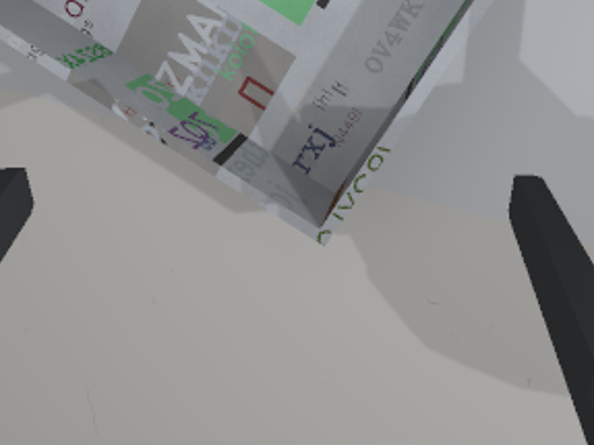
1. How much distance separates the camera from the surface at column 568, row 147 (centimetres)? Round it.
22 cm
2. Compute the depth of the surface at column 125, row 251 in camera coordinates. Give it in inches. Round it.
11 in
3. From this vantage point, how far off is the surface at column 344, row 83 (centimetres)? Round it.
22 cm
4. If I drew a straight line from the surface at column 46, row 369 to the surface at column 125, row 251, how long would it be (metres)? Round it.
0.07 m
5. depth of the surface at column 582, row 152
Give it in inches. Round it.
9 in
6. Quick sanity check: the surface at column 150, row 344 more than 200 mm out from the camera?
yes
